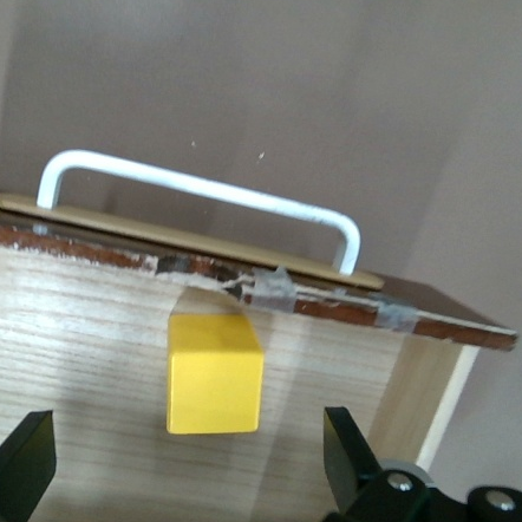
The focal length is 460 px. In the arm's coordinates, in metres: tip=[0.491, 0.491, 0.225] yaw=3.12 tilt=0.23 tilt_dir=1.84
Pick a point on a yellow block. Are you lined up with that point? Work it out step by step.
Yellow block: pixel (215, 356)
Spot straight below the gripper: (187, 290)
Gap right in the picture: about 0.013 m
Gap up in the picture: about -0.013 m
Picture right, in the arm's axes = (cos(yaw), sin(yaw)) = (cos(3.12), sin(3.12)) = (-1.000, 0.022)
Picture up, in the arm's axes = (-sin(yaw), cos(yaw)) = (-0.022, -1.000)
Move = gap right * picture right + gap up * picture up = 0.013 * (-1.000, 0.022) + (-0.013) * (-0.022, -1.000) = (-0.013, 0.013) m
Target = tip + move = (0.491, 0.491) + (-0.013, 0.013) = (0.478, 0.504) m
Distance to move = sqrt((-0.013)^2 + 0.013^2) = 0.018 m
Lined up (within 0.02 m)? 0.018 < 0.02, so yes
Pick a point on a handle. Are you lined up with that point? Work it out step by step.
Handle: pixel (64, 161)
Spot straight below the gripper: (187, 290)
Gap right in the picture: about -0.055 m
Gap up in the picture: about 0.080 m
Picture right, in the arm's axes = (cos(yaw), sin(yaw)) = (cos(3.12), sin(3.12)) = (-1.000, 0.022)
Picture up, in the arm's axes = (-sin(yaw), cos(yaw)) = (-0.022, -1.000)
Move = gap right * picture right + gap up * picture up = -0.055 * (-1.000, 0.022) + 0.080 * (-0.022, -1.000) = (0.053, -0.081) m
Target = tip + move = (0.491, 0.491) + (0.053, -0.081) = (0.544, 0.410) m
Distance to move = sqrt(0.053^2 + (-0.081)^2) = 0.097 m
Lined up (within 0.02 m)? 0.097 >= 0.02, so no
